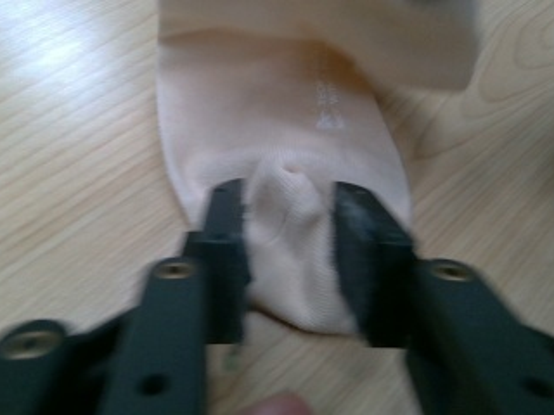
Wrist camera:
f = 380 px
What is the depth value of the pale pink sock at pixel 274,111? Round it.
I'd say 0.12 m.
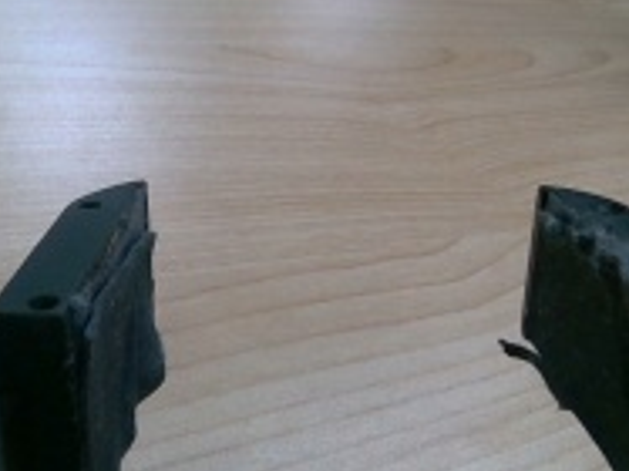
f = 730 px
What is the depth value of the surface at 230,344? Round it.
I'd say 0.15 m.
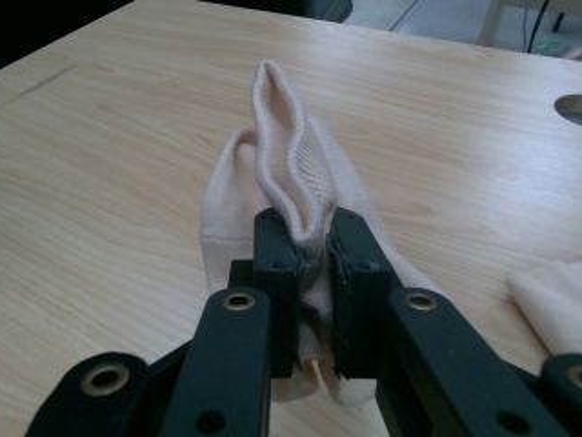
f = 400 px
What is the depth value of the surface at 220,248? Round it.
I'd say 0.11 m.
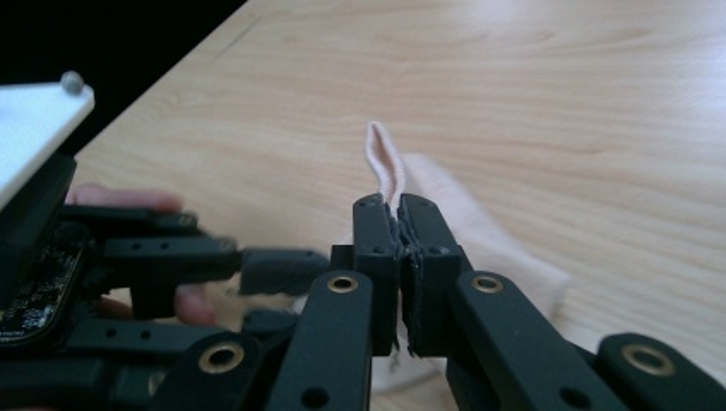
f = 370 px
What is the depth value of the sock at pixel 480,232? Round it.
I'd say 0.17 m.
